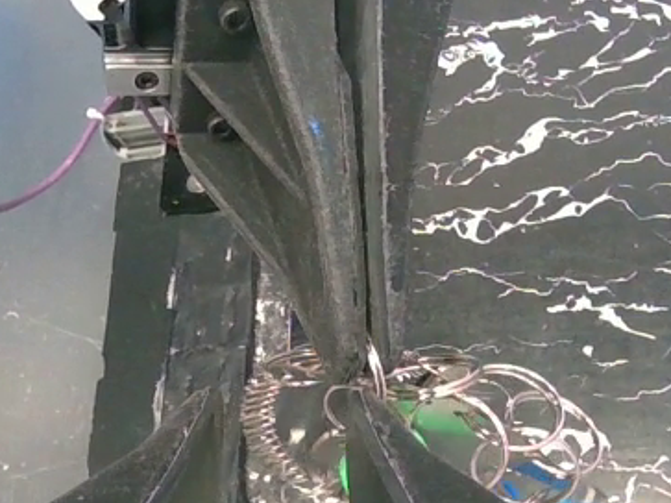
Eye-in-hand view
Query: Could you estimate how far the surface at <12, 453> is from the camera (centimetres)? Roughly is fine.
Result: 53 cm
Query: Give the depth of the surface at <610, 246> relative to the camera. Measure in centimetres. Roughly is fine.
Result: 48 cm
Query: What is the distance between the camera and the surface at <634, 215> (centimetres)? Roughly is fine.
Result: 48 cm
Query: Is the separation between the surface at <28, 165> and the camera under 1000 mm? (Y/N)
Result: Y
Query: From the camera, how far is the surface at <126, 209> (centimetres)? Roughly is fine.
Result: 59 cm
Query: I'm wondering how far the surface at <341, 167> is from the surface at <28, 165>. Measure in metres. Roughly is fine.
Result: 0.58 m
